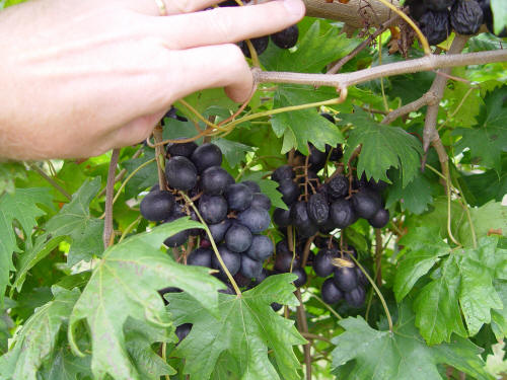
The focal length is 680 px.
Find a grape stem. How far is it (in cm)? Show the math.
Location: (212, 243)
Opposite edges: (183, 192), (240, 296)
Apparent size = sqrt((240 - 183)^2 + (296 - 192)^2) = 119 px
True size ≈ 7.6 cm
Depth = focal length * true size / apparent size = 680 * 7.6 / 119 = 43.4 cm
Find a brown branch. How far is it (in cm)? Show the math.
Location: (110, 199)
Opposite edges: (105, 248), (115, 149)
Apparent size = sqrt((115 - 105)^2 + (248 - 149)^2) = 100 px
True size ≈ 6.2 cm
Depth = focal length * true size / apparent size = 680 * 6.2 / 100 = 42.2 cm
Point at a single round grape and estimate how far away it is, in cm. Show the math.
Location: (180, 173)
Opposite edges: (171, 157), (189, 190)
Apparent size = sqrt((189 - 171)^2 + (190 - 157)^2) = 38 px
True size ≈ 2.3 cm
Depth = focal length * true size / apparent size = 680 * 2.3 / 38 = 41.2 cm
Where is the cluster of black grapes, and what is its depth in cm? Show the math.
Location: (324, 219)
Opposite edges: (324, 114), (337, 300)
Apparent size = sqrt((337 - 324)^2 + (300 - 114)^2) = 186 px
True size ≈ 13.8 cm
Depth = focal length * true size / apparent size = 680 * 13.8 / 186 = 50.5 cm
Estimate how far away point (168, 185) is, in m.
0.446
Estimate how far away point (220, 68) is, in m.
0.355
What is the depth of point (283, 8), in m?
0.374
